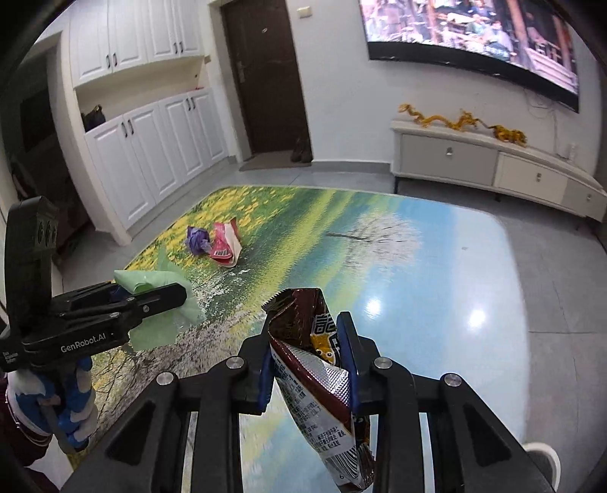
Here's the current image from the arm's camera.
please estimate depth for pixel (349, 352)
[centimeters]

8.7

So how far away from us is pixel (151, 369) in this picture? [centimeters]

18.7

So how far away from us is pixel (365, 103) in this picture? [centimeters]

125.0

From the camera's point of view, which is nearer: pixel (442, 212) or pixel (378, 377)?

pixel (378, 377)

